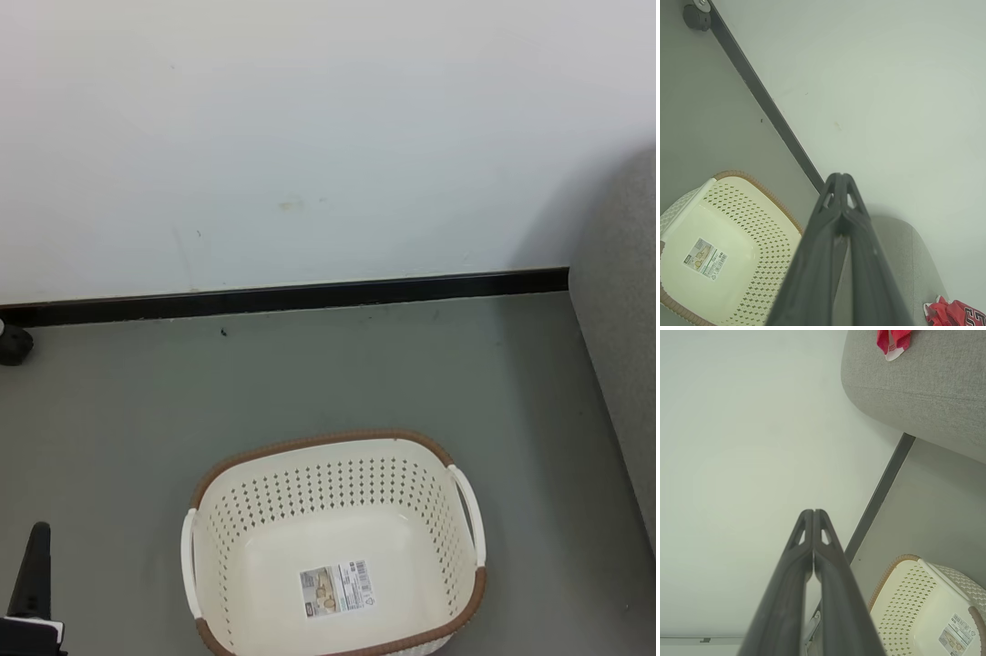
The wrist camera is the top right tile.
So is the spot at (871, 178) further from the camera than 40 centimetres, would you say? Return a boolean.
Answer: true
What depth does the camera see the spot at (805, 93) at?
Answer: 65.4 centimetres
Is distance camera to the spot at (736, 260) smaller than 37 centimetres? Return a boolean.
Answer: false
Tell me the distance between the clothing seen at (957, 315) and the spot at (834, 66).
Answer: 73.8 centimetres
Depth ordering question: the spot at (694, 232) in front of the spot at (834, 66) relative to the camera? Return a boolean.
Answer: true
